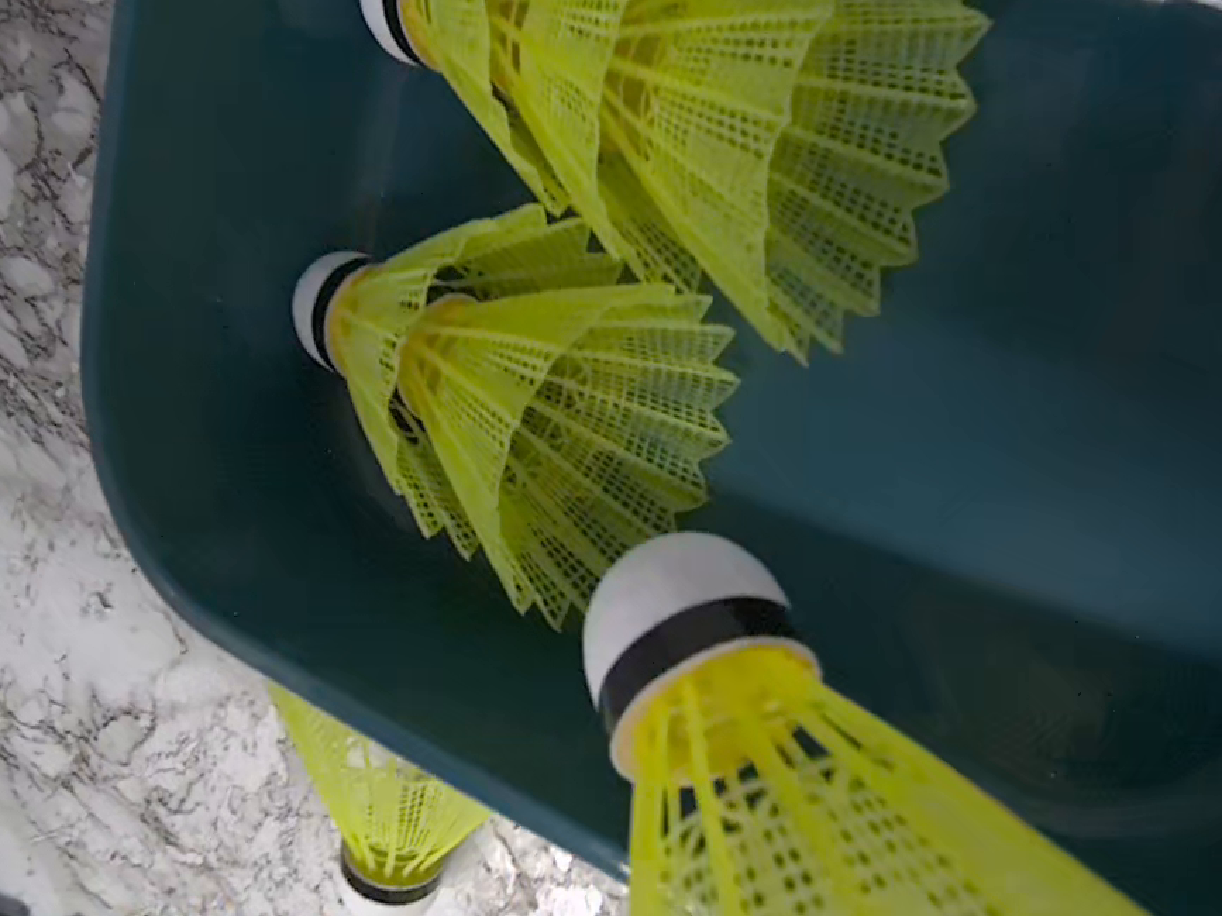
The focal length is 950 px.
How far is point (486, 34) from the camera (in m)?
0.17
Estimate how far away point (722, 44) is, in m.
0.15
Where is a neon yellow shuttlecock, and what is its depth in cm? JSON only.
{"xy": [541, 385], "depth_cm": 18.0}
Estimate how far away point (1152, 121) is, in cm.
16.0
